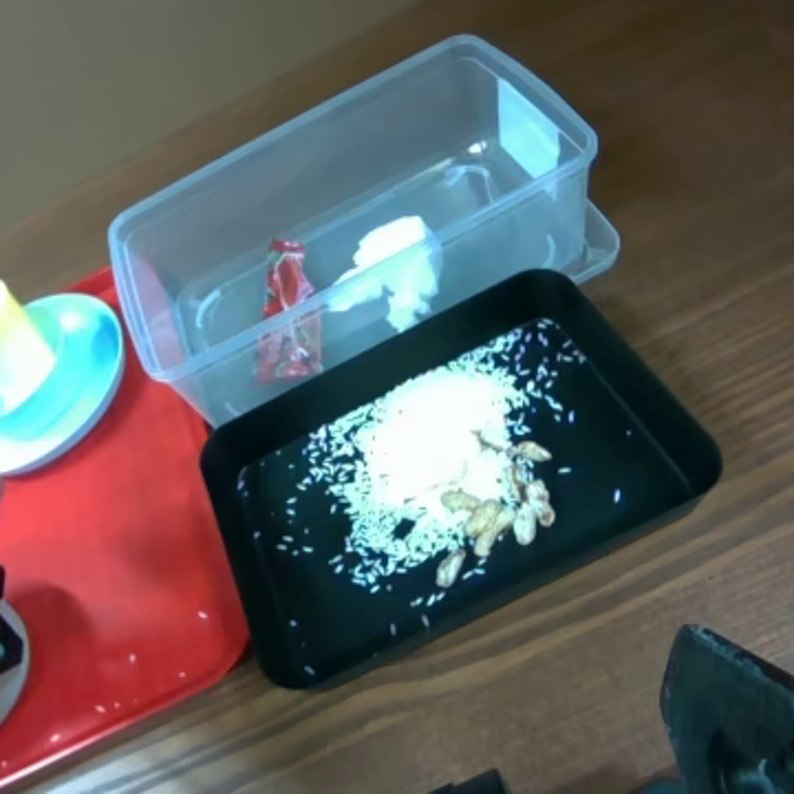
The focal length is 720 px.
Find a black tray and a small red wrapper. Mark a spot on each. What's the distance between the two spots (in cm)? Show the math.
Black tray: pixel (631, 448), depth ≈ 41.9 cm
Small red wrapper: pixel (290, 349), depth ≈ 46.0 cm
Offset across the image ≈ 21.1 cm
Depth offset = 46.0 − 41.9 = 4.1 cm
Distance = √(offset across the image² + depth offset²) = √(21.1² + 4.1²) = 21.5 cm
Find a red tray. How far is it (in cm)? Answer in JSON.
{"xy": [102, 541], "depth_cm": 50.6}
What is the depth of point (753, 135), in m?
0.517
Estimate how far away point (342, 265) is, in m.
0.570
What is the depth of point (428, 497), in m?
0.442
